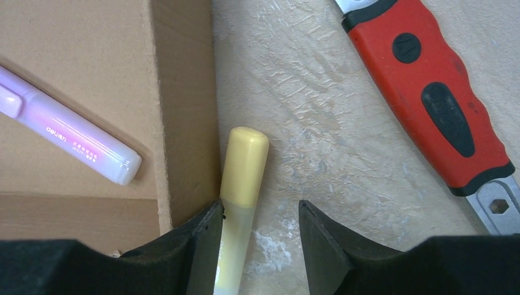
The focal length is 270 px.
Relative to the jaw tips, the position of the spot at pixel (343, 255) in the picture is lower.
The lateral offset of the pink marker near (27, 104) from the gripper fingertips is 5.4 in to the left.
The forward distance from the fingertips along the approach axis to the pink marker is 1.7 in.
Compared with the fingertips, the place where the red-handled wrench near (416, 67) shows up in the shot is higher.
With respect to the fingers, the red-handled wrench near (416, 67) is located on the right.
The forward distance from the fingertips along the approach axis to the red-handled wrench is 1.2 in.
